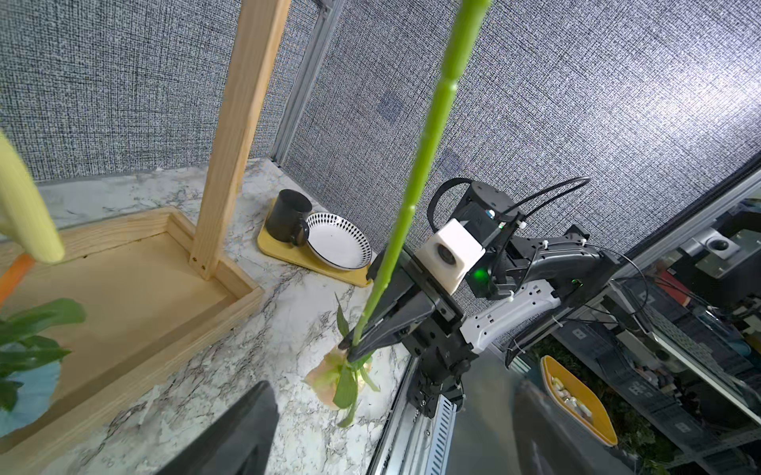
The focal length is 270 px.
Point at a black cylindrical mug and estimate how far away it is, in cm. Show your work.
Pixel: (286, 225)
Endpoints: (281, 241), (302, 195)
Apparent size = sqrt((302 - 281)^2 + (241 - 195)^2) = 51 px
Actual size ≈ 11.6 cm
Depth = focal length * actual size / apparent size = 270 * 11.6 / 51 = 61.4 cm
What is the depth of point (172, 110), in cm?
57.6
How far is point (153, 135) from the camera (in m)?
0.575
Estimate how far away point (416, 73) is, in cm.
71.5
